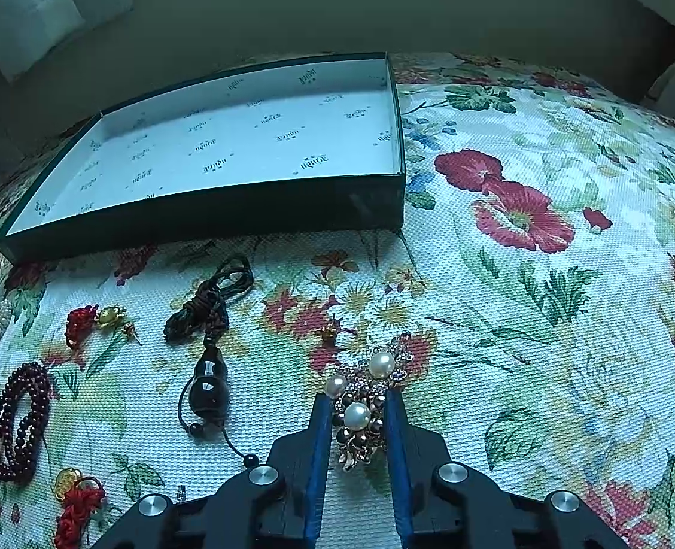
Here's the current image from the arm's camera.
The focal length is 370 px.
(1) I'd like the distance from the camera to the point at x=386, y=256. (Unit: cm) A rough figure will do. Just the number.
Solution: 18
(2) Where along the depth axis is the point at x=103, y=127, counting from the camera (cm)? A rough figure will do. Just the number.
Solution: 34
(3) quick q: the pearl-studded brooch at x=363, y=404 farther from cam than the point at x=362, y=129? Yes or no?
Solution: no
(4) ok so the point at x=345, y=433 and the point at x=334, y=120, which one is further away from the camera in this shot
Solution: point at x=334, y=120
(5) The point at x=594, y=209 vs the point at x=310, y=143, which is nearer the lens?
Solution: point at x=594, y=209
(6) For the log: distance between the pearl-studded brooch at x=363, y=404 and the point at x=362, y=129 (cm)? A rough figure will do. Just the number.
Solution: 21
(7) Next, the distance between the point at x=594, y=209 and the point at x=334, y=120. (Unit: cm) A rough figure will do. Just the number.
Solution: 20
